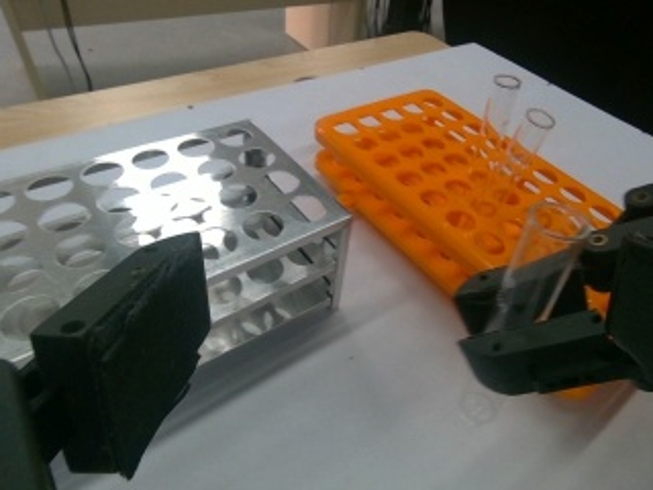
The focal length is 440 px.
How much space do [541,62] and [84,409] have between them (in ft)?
4.37

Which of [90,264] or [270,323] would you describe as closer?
[90,264]

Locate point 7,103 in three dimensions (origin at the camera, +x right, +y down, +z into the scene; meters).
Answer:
(-1.124, -0.502, 1.649)

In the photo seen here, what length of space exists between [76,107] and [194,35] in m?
1.96

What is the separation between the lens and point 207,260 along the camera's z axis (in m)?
0.19

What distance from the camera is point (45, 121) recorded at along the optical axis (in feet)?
1.35

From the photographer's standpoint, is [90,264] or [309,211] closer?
[90,264]

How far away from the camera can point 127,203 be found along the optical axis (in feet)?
0.68

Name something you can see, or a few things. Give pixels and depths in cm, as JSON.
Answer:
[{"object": "test tube", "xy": [541, 262], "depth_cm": 11.6}, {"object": "orange rack", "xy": [439, 174], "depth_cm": 29.2}]

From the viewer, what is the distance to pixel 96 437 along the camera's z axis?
0.07 m

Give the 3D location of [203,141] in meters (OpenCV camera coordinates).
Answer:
(-0.068, -0.057, 0.251)

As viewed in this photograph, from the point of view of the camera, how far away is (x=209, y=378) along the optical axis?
0.753ft

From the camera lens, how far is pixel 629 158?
16.12 inches

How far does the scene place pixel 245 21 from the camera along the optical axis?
232.6 cm

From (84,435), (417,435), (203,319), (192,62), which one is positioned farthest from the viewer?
(192,62)

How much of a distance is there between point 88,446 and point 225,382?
168mm

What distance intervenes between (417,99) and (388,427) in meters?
0.26

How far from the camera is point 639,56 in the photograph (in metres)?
0.90
